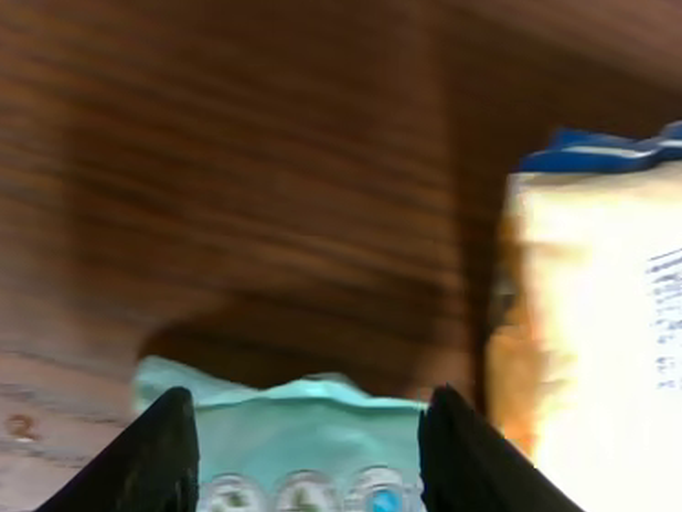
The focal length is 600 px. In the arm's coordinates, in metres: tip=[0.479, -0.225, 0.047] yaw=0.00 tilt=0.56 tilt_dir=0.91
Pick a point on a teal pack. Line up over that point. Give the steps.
Teal pack: at (306, 443)
Spot straight below the gripper: (225, 347)
Offset right in the picture ≈ 0.012 m
Offset up in the picture ≈ -0.015 m
Picture right, in the arm's axes = (cos(yaw), sin(yaw)) = (cos(0.00), sin(0.00)) = (1.000, 0.000)
Picture up, in the arm's axes = (-sin(yaw), cos(yaw)) = (0.000, 1.000)
Move = offset right * picture right + offset up * picture up = 0.012 * (1.000, 0.000) + (-0.015) * (0.000, 1.000) = (0.012, -0.015) m
New position = tip + move = (0.479, -0.225) + (0.012, -0.015) = (0.491, -0.240) m
Length of the move = sqrt(0.012^2 + (-0.015)^2) = 0.019 m
Lined up to begin with (within 0.02 m)? 0.019 < 0.02, so yes
